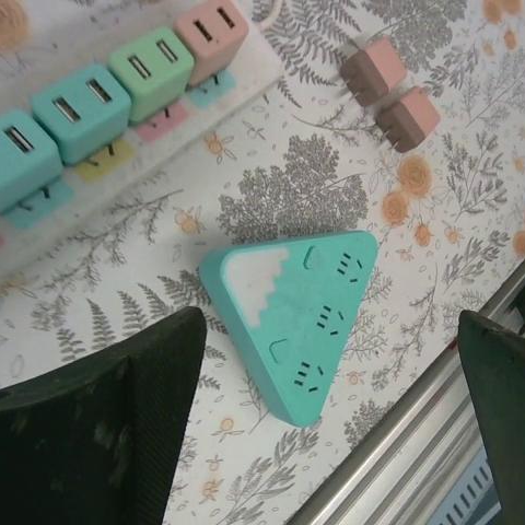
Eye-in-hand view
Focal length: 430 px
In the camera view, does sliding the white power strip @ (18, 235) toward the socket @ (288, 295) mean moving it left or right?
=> Right
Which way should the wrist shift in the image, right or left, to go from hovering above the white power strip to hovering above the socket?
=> Right
